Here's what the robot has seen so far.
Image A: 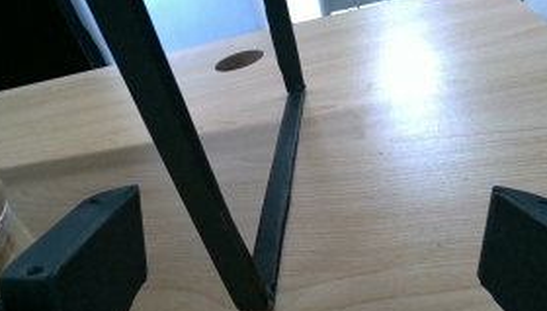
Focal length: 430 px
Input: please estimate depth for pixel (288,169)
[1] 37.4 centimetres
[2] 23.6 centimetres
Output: 2
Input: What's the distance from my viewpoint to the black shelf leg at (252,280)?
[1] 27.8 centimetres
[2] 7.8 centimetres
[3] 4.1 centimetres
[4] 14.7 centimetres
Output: 4
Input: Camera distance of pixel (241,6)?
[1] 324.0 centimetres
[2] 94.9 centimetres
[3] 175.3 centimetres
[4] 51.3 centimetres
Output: 3
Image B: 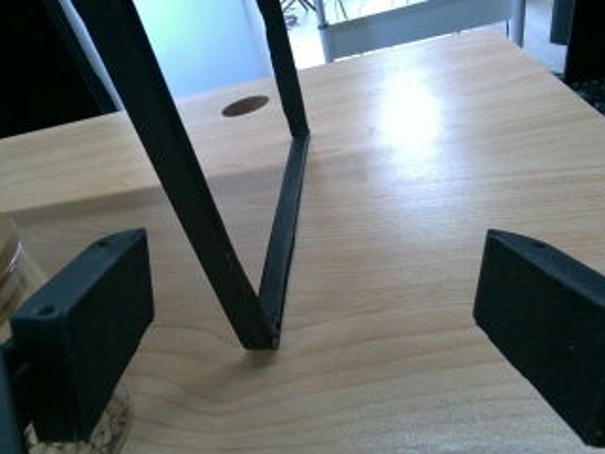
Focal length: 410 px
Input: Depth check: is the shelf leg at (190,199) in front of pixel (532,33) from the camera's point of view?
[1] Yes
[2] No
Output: 1
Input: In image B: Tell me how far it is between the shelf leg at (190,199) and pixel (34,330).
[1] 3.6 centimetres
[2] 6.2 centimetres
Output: 2
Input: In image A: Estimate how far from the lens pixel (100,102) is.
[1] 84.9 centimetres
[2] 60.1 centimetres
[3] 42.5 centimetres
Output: 3
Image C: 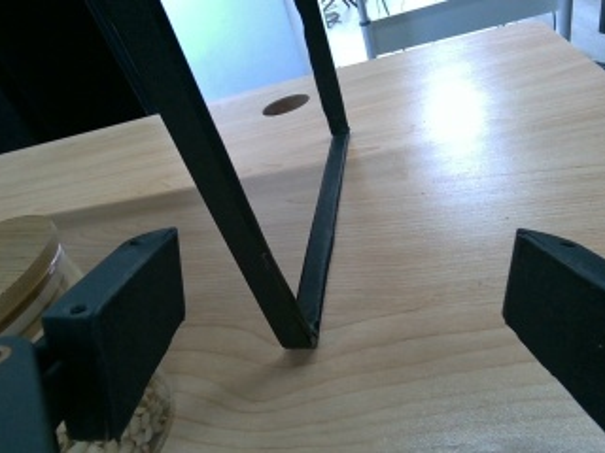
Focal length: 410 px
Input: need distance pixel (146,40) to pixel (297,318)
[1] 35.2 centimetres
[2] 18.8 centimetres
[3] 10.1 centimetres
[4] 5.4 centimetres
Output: 3
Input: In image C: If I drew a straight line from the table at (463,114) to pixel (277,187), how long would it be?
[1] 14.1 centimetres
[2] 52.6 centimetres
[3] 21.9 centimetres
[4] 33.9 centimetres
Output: 1
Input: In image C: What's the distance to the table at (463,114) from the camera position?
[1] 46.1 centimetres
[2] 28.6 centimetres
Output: 2
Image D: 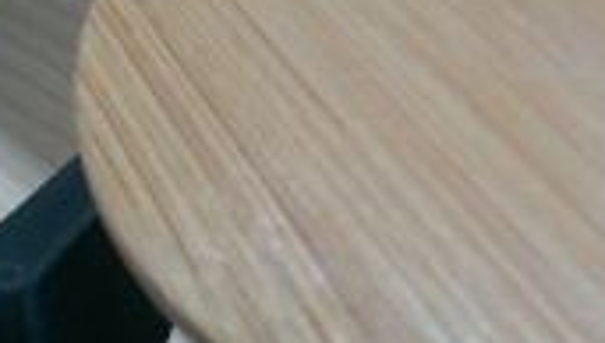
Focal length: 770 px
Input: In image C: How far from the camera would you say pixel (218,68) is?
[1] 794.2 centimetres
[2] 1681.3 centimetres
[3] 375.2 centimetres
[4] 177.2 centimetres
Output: 4
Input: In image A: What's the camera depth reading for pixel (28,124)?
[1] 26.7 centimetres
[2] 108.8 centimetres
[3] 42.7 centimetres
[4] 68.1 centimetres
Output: 3
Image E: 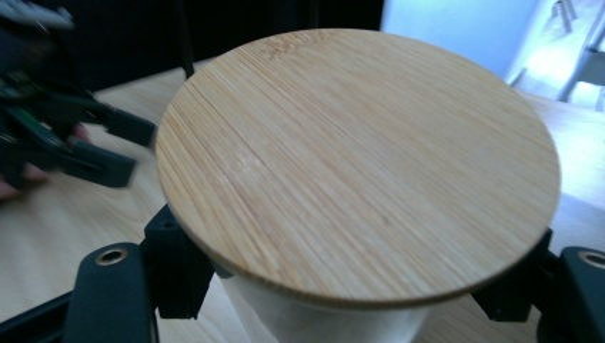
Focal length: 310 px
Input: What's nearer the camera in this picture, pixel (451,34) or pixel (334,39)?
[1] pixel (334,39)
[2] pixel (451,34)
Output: 1
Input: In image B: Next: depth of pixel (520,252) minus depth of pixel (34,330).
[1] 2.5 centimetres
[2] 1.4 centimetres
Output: 1
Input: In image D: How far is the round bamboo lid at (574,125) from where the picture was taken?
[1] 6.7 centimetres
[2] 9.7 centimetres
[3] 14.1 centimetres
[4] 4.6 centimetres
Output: 4
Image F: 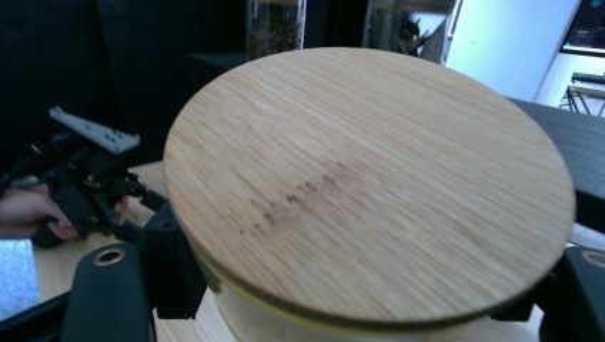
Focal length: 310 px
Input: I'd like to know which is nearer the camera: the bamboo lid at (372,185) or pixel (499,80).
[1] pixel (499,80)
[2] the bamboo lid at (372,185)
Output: 2
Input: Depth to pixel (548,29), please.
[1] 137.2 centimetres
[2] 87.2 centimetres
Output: 1
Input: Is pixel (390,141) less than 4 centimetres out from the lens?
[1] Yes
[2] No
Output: 2
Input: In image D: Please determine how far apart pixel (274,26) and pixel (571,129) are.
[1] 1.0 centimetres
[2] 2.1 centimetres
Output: 2
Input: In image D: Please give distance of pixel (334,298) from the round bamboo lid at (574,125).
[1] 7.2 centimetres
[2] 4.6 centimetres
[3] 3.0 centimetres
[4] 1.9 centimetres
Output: 4
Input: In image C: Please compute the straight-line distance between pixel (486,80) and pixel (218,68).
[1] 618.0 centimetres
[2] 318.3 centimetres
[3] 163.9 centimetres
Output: 3
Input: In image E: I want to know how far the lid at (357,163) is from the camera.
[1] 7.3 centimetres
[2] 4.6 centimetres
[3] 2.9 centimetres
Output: 1
